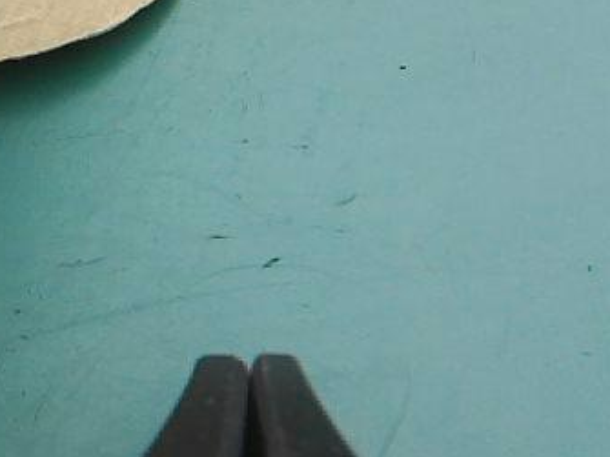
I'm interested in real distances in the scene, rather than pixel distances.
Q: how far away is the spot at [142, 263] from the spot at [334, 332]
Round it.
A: 6 cm
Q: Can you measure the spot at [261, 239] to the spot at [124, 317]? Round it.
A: 5 cm
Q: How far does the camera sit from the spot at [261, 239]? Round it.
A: 29 cm
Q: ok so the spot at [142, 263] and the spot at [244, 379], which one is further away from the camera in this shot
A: the spot at [142, 263]
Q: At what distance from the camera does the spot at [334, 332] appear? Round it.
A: 28 cm
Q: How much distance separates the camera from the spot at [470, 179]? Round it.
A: 30 cm
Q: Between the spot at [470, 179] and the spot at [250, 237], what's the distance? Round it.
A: 8 cm
